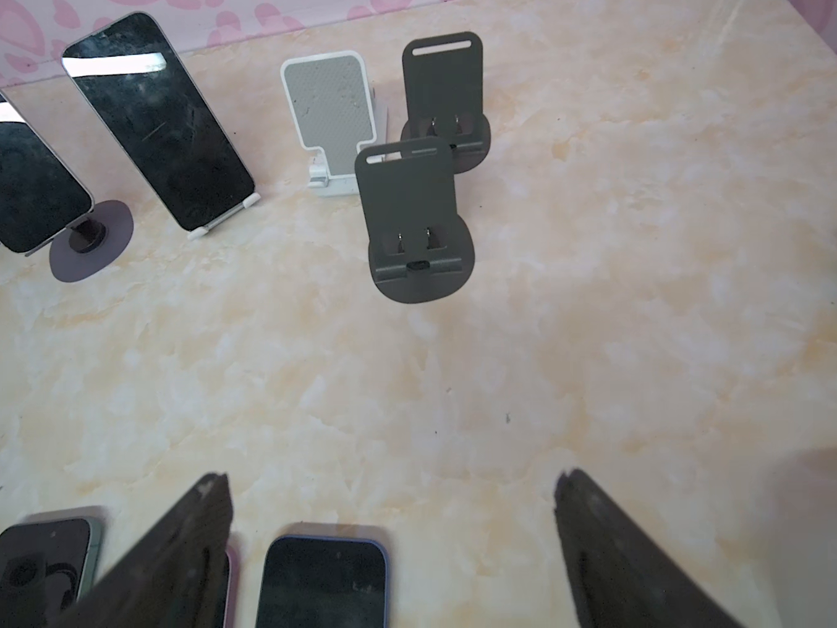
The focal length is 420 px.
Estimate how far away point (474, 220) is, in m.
0.336
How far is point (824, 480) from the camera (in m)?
0.217
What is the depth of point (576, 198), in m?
0.329
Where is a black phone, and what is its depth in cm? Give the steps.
Location: (324, 580)
Edges: (262, 581), (387, 581)
Apparent size = 387 - 262 = 125 px
Actual size ~ 7.0 cm
Distance from the camera = focal length * actual size / apparent size = 420 * 7.0 / 125 = 23.5 cm
